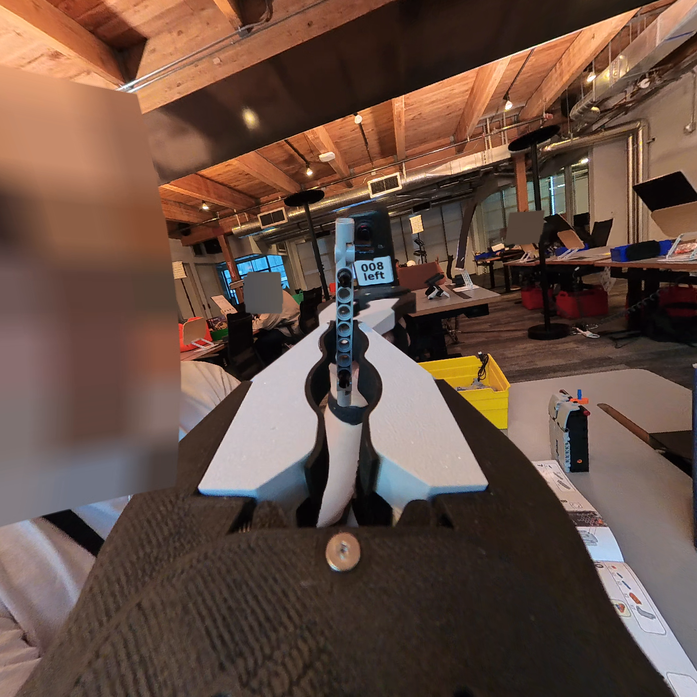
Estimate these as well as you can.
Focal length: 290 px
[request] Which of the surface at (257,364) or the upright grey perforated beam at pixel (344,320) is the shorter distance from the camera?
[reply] The upright grey perforated beam at pixel (344,320)
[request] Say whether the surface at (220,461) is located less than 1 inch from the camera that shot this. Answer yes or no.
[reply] No
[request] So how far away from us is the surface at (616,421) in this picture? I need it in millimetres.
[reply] 562 millimetres
